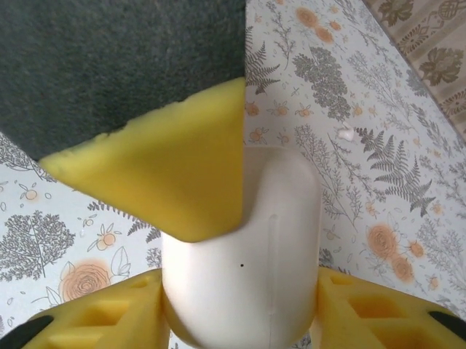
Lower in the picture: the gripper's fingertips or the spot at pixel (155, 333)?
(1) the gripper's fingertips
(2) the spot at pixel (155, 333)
(2) the spot at pixel (155, 333)
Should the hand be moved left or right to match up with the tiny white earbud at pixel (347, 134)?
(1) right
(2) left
(1) right
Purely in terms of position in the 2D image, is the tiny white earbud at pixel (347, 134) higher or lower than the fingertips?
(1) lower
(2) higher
(2) higher
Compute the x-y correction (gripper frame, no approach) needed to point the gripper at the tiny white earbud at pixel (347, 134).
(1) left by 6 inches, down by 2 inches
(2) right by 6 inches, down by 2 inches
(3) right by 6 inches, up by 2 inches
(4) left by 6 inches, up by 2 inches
(2) right by 6 inches, down by 2 inches
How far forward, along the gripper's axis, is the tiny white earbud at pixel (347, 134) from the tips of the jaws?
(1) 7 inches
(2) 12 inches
(2) 12 inches
